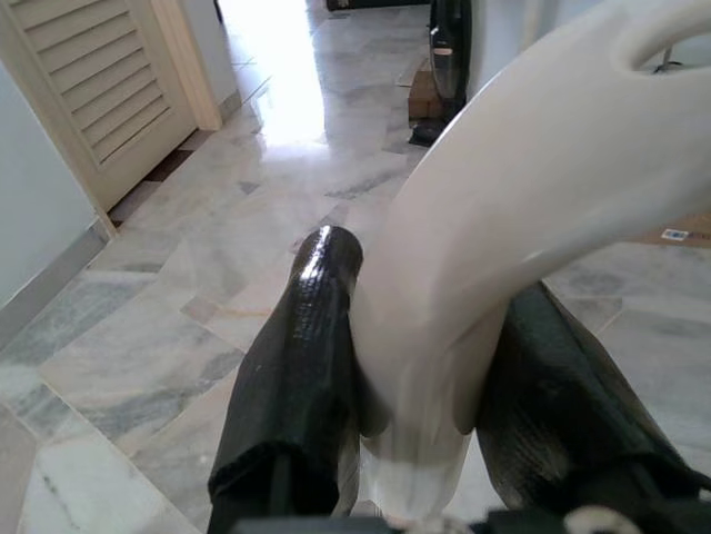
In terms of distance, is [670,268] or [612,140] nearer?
[612,140]

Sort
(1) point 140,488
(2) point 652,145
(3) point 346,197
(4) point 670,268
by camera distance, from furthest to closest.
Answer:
(3) point 346,197 > (4) point 670,268 > (1) point 140,488 > (2) point 652,145

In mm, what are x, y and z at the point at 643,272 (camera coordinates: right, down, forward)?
(663, 25, 1029)

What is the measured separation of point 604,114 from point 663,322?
1.059 meters

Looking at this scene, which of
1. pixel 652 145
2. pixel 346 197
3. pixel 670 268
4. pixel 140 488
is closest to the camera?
pixel 652 145

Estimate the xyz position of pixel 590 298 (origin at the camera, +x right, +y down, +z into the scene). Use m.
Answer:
(0.519, 0.083, 0.991)

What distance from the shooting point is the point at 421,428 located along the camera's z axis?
0.226 ft

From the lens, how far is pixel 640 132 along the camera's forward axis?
0.205 feet

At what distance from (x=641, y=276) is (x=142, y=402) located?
3.719ft

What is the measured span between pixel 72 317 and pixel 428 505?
1297 millimetres

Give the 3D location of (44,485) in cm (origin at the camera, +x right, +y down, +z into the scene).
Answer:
(-58.5, 42.2, 84.2)

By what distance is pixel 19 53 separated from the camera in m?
1.160

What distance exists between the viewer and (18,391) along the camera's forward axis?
1.001 metres

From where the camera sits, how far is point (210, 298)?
113.7 centimetres

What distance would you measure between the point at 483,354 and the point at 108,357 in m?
1.161

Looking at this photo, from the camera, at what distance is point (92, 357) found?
1043 mm

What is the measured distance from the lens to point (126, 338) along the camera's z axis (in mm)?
1072

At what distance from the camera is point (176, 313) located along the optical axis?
1117 mm

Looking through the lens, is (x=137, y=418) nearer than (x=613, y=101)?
No

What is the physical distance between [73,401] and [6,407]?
0.153 metres

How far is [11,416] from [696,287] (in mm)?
1505

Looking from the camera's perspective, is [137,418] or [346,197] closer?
[137,418]

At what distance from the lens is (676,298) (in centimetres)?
96.3
